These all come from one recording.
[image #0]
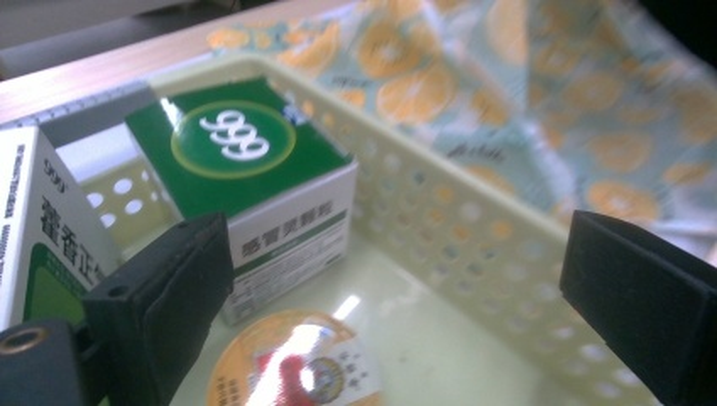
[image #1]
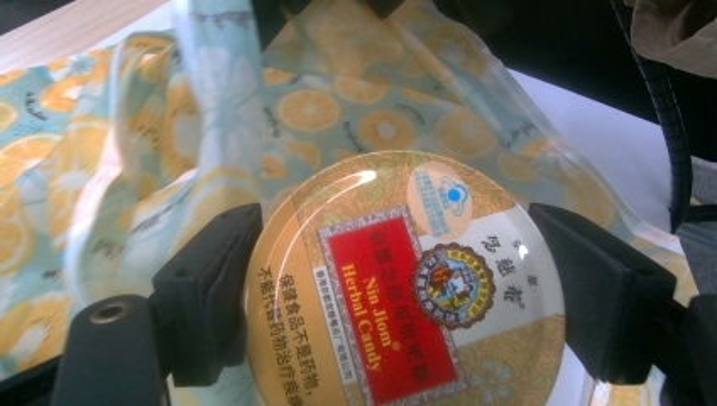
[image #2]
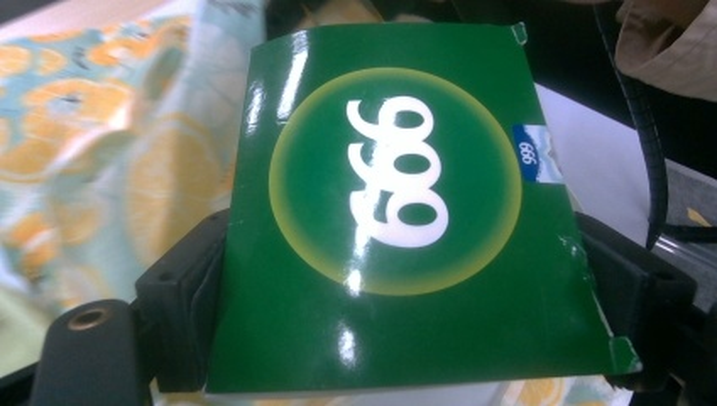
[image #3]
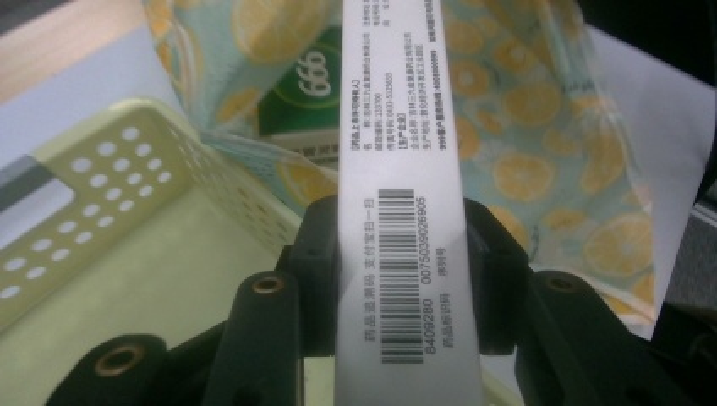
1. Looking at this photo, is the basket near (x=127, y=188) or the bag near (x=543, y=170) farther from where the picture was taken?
bag
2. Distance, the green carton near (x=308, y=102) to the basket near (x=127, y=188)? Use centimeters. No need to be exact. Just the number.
13
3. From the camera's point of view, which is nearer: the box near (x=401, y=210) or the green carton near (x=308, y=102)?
box
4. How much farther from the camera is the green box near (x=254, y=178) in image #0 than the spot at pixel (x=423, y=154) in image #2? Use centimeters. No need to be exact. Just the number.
8
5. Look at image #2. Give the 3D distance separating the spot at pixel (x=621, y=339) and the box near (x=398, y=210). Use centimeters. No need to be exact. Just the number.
4
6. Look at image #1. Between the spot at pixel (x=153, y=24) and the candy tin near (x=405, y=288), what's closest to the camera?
candy tin near (x=405, y=288)
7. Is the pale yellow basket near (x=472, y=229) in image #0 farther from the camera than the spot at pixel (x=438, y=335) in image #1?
Yes.
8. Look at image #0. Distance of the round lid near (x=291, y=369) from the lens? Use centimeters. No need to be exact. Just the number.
15
